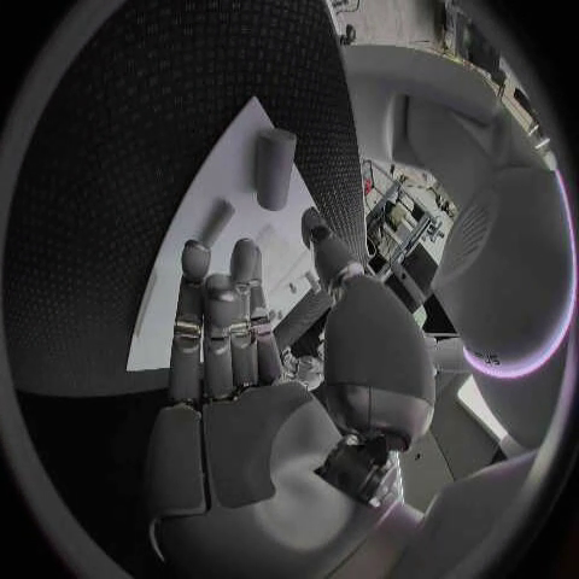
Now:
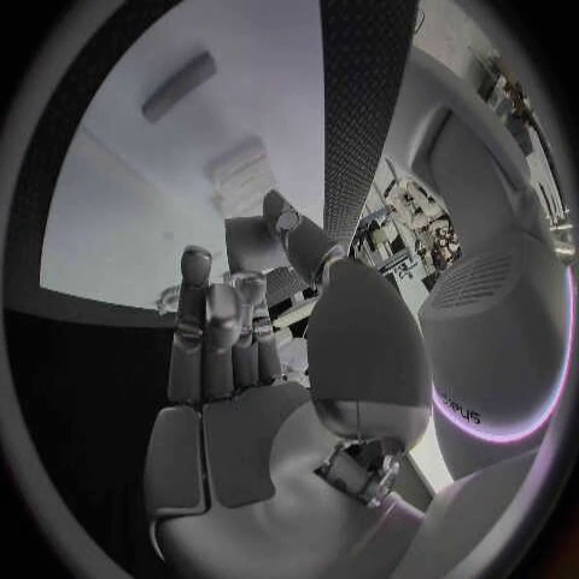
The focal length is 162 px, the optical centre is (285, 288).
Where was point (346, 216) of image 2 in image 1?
[352, 226]
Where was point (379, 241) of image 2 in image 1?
[399, 218]
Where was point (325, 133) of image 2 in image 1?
[309, 189]
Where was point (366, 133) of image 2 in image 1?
[340, 166]
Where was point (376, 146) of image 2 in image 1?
[353, 167]
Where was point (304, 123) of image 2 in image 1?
[292, 196]
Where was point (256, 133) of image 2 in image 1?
[264, 221]
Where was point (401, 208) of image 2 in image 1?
[411, 173]
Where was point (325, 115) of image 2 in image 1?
[304, 179]
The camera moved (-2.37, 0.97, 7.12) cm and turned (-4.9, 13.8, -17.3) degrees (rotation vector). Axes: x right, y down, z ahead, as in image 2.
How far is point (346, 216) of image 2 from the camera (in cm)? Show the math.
In image 1: (352, 226)
Lens distortion: too large to triangulate
Depth ≈ 32.3 cm
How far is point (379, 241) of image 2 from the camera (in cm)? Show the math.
In image 1: (399, 218)
Lens distortion: too large to triangulate
Depth ≈ 121.9 cm
